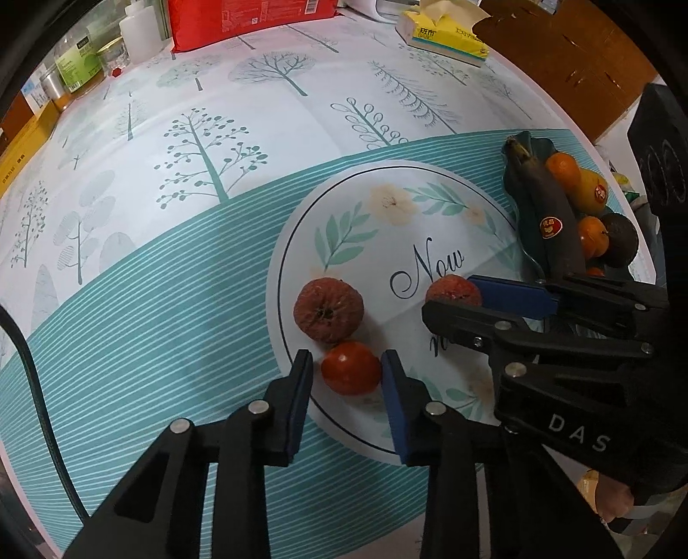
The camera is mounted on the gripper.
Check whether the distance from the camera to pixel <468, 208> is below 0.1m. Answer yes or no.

no

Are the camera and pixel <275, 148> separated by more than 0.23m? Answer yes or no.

no

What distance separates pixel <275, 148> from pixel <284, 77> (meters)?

0.113

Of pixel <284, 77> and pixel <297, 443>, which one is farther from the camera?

pixel <284, 77>

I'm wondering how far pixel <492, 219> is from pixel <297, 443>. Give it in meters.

0.191

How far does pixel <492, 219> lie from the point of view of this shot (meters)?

0.172

